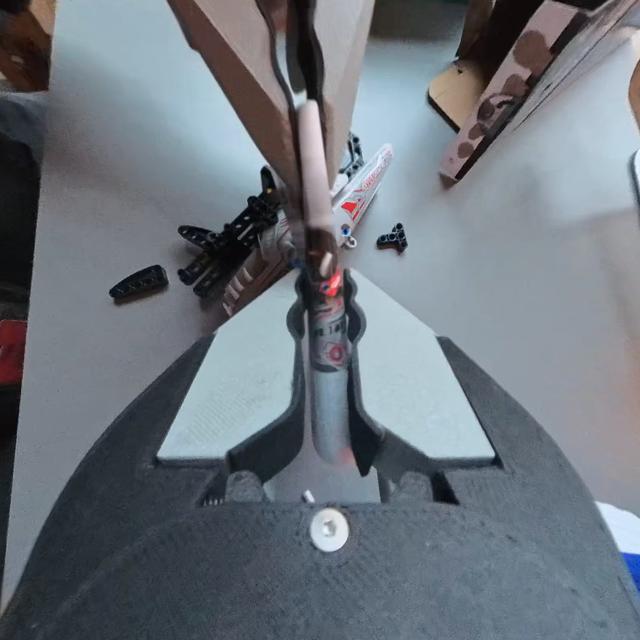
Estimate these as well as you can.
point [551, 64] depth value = 0.181 m.
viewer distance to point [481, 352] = 0.271 m.
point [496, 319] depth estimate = 0.277 m.
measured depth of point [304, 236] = 0.118 m.
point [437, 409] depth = 0.074 m.
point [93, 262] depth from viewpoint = 0.251 m.
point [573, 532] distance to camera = 0.054 m.
